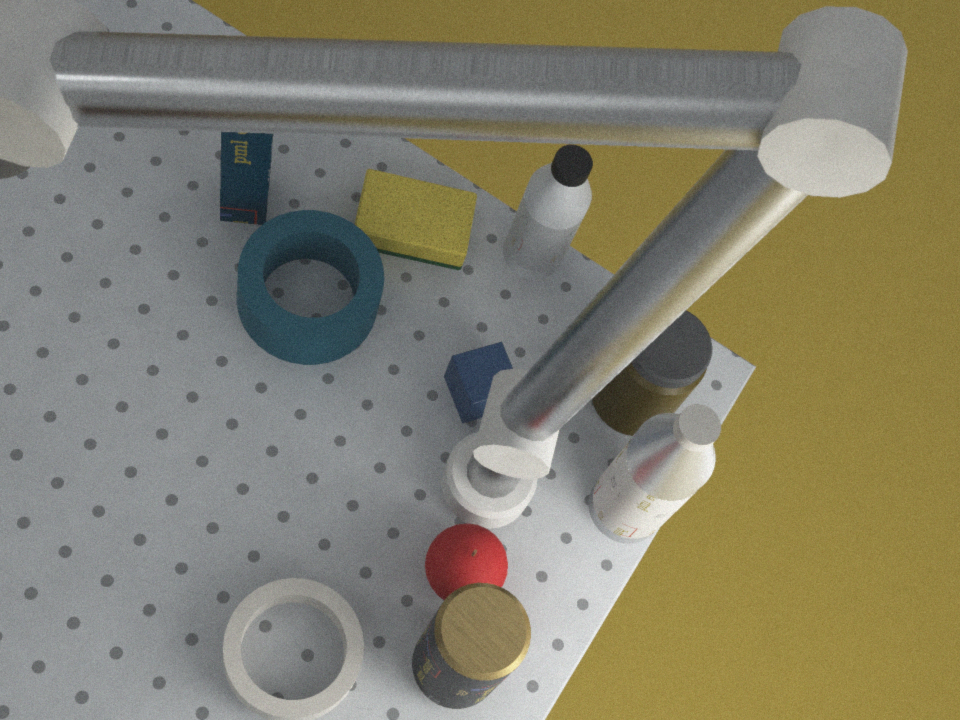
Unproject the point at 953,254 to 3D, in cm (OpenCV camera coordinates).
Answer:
(71.1, -15.9, 208.3)

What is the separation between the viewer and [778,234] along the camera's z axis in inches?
80.36

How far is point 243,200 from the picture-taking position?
3.665ft

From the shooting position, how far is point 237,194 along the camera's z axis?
110.9 centimetres

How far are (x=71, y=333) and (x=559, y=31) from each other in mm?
1220

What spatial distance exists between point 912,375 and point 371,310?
3.750ft

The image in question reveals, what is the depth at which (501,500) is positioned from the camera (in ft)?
3.473

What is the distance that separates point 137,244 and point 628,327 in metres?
0.516

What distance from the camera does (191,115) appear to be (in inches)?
23.52

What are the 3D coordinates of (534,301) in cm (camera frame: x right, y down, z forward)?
(4.6, -4.9, 117.2)

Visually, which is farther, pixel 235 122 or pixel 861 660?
pixel 861 660

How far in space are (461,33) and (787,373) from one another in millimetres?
700

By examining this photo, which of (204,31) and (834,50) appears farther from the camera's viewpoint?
(204,31)

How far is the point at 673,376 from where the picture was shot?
103.5 cm

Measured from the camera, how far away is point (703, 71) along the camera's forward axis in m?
0.575

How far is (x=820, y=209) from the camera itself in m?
2.072

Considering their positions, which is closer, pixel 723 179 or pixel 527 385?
pixel 723 179
